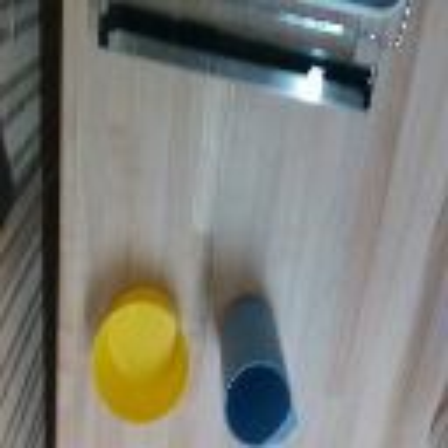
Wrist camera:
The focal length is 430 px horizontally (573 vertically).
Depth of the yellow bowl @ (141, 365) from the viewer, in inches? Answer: 21.8 inches
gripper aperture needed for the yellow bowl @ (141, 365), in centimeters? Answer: 11.2 centimeters
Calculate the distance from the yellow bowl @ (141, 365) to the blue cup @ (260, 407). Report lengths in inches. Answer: 6.2 inches
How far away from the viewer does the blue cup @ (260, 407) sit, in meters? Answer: 0.506 meters
